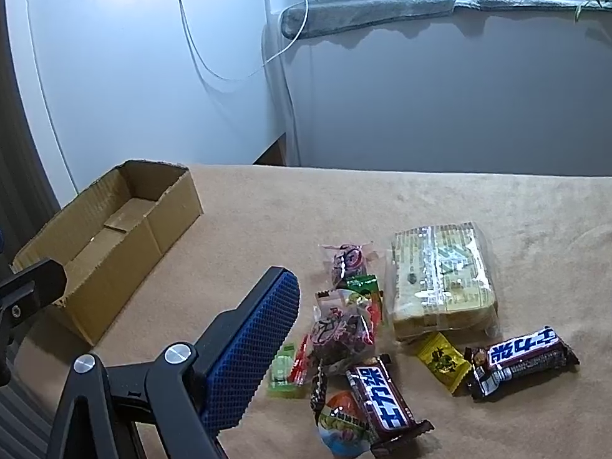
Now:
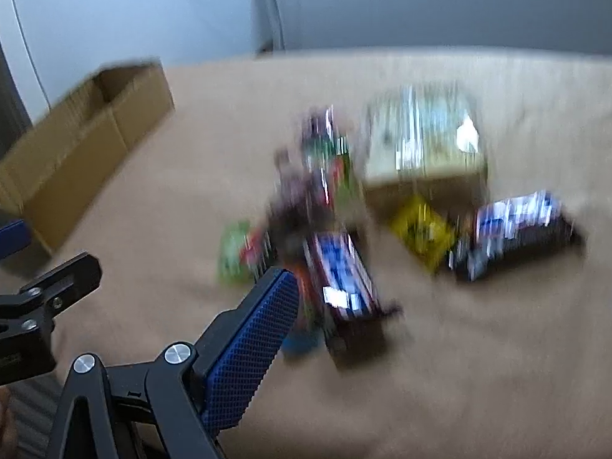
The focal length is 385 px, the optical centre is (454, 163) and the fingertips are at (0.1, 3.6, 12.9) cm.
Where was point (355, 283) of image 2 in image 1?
[391, 400]
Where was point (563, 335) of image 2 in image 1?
[560, 439]
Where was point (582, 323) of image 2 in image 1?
[575, 431]
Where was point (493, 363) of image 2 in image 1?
out of view
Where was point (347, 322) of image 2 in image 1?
[387, 431]
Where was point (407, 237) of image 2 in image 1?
[432, 365]
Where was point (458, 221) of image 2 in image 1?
[474, 353]
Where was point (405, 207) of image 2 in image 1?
[429, 339]
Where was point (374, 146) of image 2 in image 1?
[401, 284]
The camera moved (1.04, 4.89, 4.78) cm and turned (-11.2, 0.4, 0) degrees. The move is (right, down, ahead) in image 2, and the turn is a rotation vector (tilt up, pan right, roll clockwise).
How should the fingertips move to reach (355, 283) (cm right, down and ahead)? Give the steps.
In image 1: (391, 400)
Lens distortion: too large to triangulate
Depth by eye: about 18.4 cm
Right of the camera: about -5.0 cm
Down from the camera: about 6.1 cm
Offset = (right, down, depth) - fingertips = (-5.0, 6.1, 18.4) - (0.1, 3.6, 12.9) = (-5.1, 2.5, 5.5) cm
Is that point where the fingertips would close? no
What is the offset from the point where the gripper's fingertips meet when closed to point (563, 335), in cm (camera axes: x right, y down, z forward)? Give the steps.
In image 1: (560, 439)
Lens distortion: too large to triangulate
Depth by eye: about 17.9 cm
Right of the camera: about 5.7 cm
Down from the camera: about 8.9 cm
Offset = (right, down, depth) - fingertips = (5.7, 8.9, 17.9) - (0.1, 3.6, 12.9) = (5.6, 5.3, 5.0) cm
Is that point where the fingertips would close? no
